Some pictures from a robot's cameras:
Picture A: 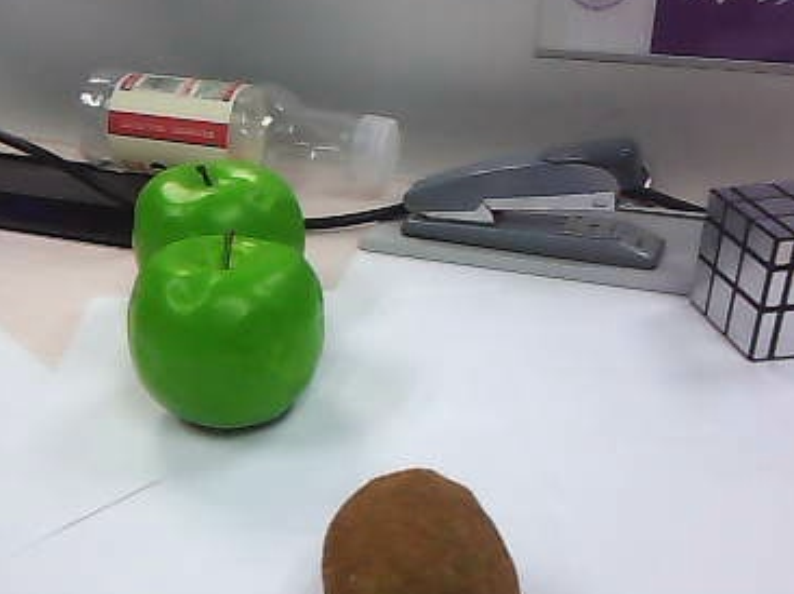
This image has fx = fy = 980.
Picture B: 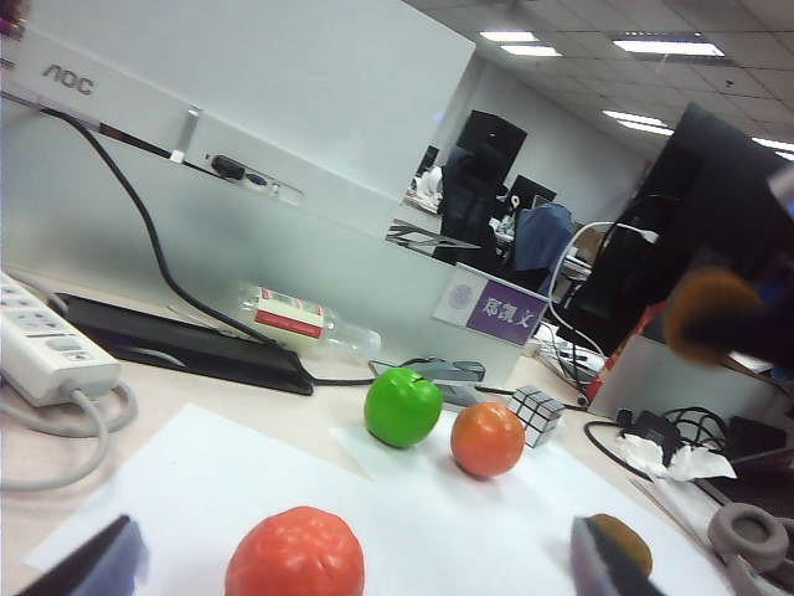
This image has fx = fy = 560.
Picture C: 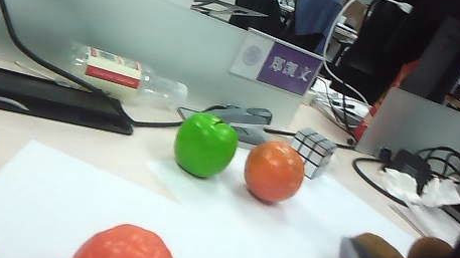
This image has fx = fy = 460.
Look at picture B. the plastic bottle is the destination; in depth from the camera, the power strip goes farther
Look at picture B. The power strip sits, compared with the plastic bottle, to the left in the photo.
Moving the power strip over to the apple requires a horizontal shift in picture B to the right.
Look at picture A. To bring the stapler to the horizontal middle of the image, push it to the left.
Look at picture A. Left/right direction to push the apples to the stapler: right.
